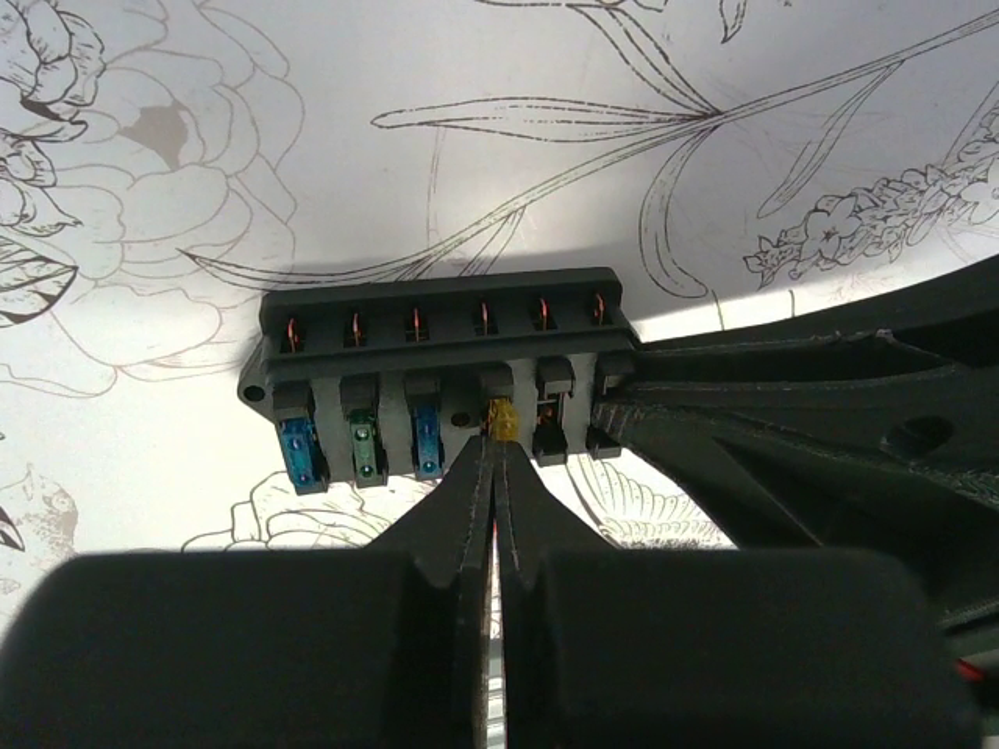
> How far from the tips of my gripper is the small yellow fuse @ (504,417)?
11 millimetres
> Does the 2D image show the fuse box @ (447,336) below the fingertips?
no
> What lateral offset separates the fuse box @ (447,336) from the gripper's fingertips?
left 7 millimetres
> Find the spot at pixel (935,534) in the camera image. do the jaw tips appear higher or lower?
higher
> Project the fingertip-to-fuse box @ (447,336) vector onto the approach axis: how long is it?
22 millimetres
